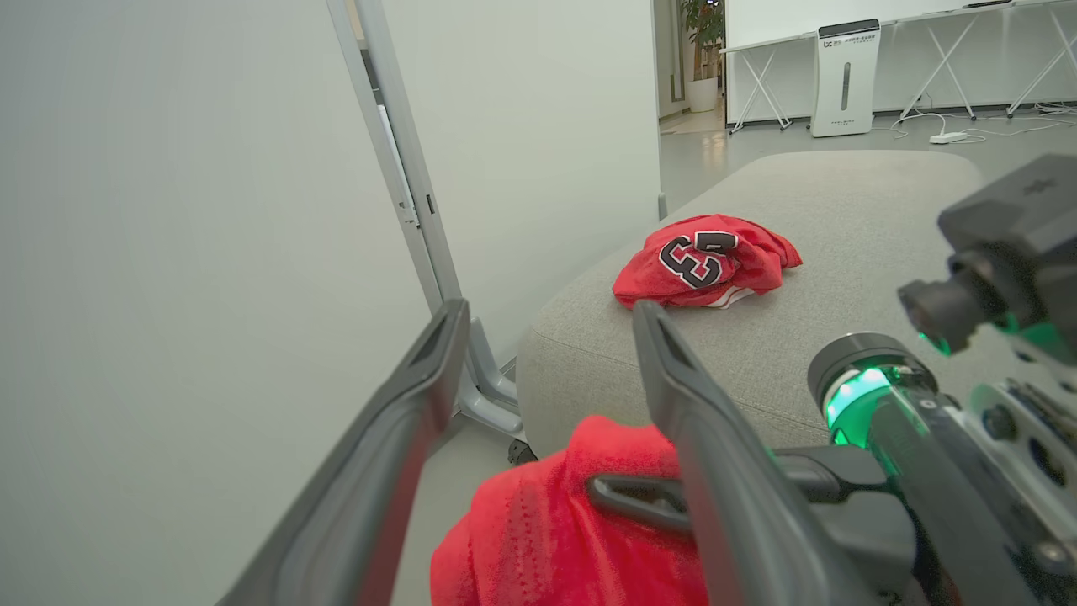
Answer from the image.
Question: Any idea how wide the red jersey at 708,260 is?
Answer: 4.2 inches

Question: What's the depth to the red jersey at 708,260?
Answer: 18.0 inches

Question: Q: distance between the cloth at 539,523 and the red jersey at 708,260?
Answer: 15.5 inches

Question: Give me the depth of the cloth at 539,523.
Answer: 5.0 inches

